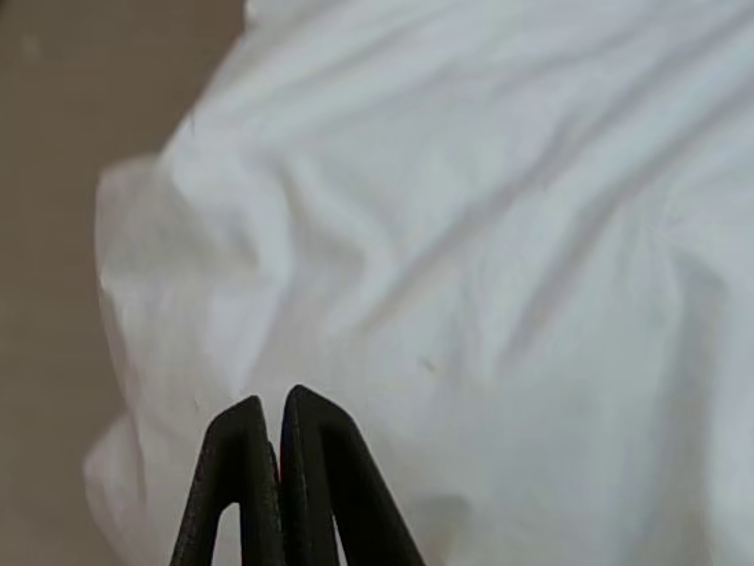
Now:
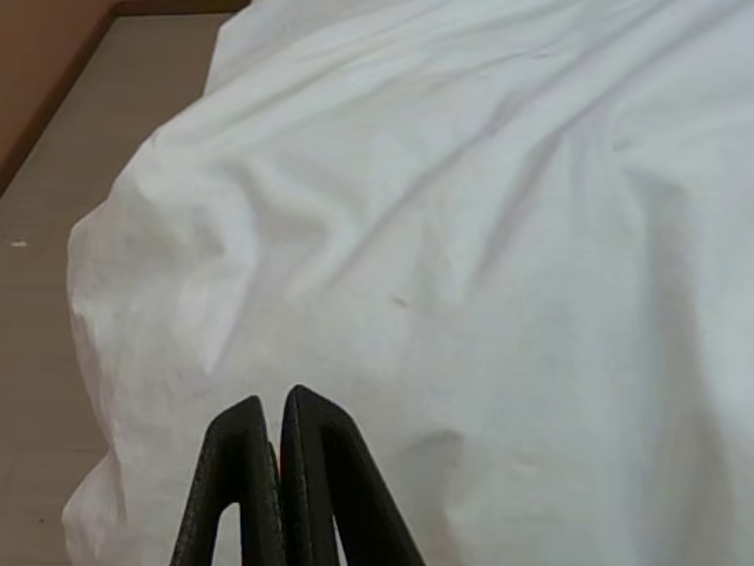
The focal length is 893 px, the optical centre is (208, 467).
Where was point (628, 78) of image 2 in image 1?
[699, 126]
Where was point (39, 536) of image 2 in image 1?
[50, 391]
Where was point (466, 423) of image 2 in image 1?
[475, 491]
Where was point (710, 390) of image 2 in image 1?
[709, 494]
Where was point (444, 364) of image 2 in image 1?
[462, 434]
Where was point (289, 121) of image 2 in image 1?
[337, 110]
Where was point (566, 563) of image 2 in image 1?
out of view
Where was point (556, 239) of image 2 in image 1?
[592, 321]
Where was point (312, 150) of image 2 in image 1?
[358, 155]
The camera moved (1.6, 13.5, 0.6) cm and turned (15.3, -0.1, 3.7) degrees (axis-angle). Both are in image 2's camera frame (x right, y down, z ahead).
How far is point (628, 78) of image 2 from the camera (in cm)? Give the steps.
In image 1: (699, 126)
Lens distortion: small
Without the rotation = (699, 126) rotated by (-15.3, 0.1, -3.7) degrees = (655, 351)
Disparity in y = 351 - 78 = 273 px
Pixels from centre = 351 - 467 = -116 px
Depth = (focal length * move down - pixels from centre * move ahead) / disparity = (893 * 13.5 - (-116) * 0.6) / 273 = (12055.5 - (-69.6)) / 273 = 12125.1 / 273 = 44.4 cm
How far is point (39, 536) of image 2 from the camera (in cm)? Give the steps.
In image 1: (50, 391)
Lens distortion: small
Without the rotation = (50, 391) rotated by (-15.3, 0.1, -3.7) degrees = (52, 642)
Disparity in y = 642 - 536 = 106 px
Pixels from centre = 642 - 467 = 175 px
Depth = (focal length * move down - pixels from centre * move ahead) / disparity = (893 * 13.5 - 175 * 0.6) / 106 = (12055.5 - 105) / 106 = 11950.5 / 106 = 112.7 cm
